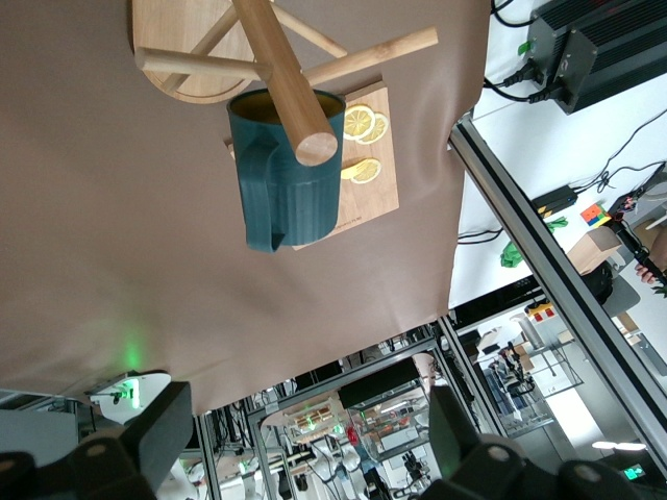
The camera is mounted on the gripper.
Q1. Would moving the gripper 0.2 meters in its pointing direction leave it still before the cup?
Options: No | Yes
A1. No

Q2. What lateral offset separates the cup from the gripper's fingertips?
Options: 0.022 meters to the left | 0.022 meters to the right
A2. 0.022 meters to the left

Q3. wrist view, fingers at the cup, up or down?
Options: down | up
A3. up

